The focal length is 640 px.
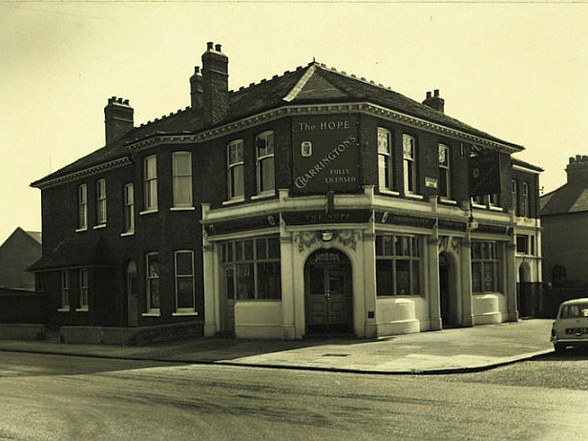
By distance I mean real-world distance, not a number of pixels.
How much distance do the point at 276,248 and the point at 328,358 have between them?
622 centimetres

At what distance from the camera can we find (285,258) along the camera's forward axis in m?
21.4

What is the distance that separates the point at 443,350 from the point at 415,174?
8.15 meters

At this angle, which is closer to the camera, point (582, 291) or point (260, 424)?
point (260, 424)

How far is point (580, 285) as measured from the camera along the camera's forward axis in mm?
19246

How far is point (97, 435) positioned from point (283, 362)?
7.89 metres

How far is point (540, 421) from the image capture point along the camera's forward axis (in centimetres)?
890

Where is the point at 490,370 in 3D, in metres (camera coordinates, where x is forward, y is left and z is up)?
(14.26, -4.37, -3.35)

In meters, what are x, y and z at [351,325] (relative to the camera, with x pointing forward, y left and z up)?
(22.04, -1.99, -3.60)

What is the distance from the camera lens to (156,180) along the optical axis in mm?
26394

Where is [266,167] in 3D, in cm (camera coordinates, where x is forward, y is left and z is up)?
(2272, 96, 188)

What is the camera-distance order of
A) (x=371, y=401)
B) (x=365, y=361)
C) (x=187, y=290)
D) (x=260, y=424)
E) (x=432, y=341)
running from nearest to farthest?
(x=260, y=424), (x=371, y=401), (x=365, y=361), (x=432, y=341), (x=187, y=290)

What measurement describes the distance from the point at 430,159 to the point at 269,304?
27.1 feet

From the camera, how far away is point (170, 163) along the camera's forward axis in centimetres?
2570

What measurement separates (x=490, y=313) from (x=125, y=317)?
15923 mm

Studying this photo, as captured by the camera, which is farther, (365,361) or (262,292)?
(262,292)

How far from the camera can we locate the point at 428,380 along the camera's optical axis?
13085 mm

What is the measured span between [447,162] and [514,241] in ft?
18.0

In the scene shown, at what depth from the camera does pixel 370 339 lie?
20736 mm

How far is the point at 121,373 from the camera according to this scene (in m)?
15.4

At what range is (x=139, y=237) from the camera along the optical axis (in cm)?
2713

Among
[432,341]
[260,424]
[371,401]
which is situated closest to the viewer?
[260,424]
